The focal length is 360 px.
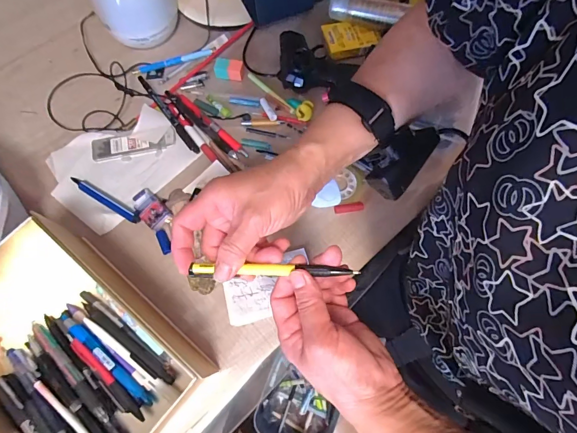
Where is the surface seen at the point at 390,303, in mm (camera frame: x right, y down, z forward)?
(138, 118, 487)

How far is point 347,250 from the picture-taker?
1.522 ft

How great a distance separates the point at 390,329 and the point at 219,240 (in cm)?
29.0

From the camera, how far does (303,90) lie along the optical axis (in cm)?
52.6

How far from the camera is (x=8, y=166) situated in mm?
488

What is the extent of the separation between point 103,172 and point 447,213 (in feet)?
1.441

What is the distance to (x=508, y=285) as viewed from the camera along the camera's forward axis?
185mm

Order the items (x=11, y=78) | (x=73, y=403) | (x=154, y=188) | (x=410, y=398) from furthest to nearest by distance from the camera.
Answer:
(x=11, y=78) > (x=154, y=188) > (x=73, y=403) > (x=410, y=398)

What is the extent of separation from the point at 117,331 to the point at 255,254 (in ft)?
0.733

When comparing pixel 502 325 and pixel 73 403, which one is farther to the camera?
pixel 73 403

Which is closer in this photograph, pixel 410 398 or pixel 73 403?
pixel 410 398

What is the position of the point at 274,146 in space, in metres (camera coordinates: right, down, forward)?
(-0.019, -0.099, 0.508)

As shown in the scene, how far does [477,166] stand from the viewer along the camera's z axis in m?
0.198

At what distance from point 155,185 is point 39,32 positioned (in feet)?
1.047

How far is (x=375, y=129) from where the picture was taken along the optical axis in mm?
305

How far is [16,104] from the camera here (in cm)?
52.7

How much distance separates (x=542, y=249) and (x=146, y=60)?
58.1 centimetres

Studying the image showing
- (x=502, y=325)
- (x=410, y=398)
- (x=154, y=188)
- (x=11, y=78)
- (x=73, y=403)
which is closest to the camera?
(x=502, y=325)

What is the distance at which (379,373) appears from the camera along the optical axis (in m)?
0.262

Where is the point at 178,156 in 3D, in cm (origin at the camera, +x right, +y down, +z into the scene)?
(-15.3, -8.4, 50.0)

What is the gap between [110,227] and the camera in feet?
1.510

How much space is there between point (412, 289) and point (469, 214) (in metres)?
0.128
